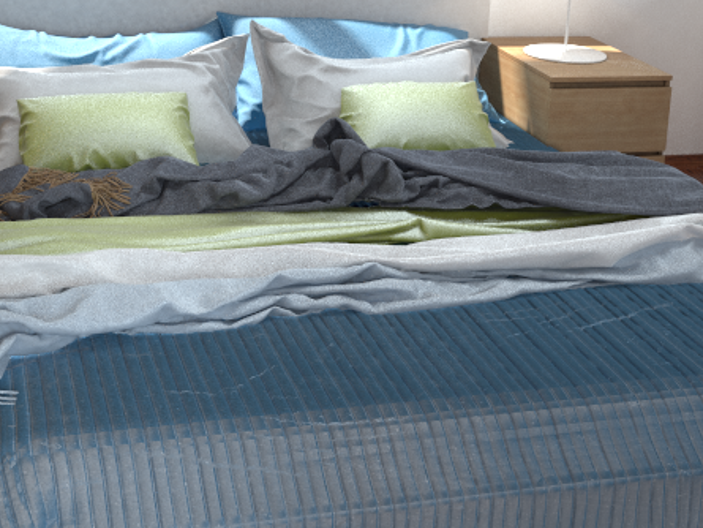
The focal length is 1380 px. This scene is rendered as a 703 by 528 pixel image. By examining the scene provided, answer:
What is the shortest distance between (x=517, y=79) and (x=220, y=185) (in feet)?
4.96

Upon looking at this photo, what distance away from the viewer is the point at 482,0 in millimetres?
4731

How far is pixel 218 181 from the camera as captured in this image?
341 cm

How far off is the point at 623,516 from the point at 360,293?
29.2 inches

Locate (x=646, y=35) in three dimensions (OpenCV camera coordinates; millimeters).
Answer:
(1092, -835, 5006)

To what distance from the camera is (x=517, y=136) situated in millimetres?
4380

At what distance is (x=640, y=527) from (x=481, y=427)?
35 cm

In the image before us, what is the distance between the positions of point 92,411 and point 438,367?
26.5 inches

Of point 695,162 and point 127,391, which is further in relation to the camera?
point 695,162

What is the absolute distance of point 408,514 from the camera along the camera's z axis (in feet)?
8.14

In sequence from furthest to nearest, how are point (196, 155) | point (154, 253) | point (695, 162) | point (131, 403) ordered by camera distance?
point (695, 162) > point (196, 155) > point (154, 253) > point (131, 403)

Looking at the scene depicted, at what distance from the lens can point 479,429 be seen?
102 inches

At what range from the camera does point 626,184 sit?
349 cm

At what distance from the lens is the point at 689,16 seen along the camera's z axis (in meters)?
5.03

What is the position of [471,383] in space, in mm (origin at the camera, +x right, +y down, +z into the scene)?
(231, 223, 2711)

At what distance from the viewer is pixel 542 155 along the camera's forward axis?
3.68 meters

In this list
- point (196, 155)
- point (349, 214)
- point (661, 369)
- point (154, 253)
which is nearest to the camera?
point (661, 369)

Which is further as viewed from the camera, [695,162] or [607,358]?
[695,162]

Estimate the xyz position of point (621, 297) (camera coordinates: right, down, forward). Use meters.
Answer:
(0.61, 0.07, 3.16)

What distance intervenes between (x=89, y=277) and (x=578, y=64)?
2121 mm

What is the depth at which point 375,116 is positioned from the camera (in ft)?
13.0

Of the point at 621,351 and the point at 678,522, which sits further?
the point at 621,351

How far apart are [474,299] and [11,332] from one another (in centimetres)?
98
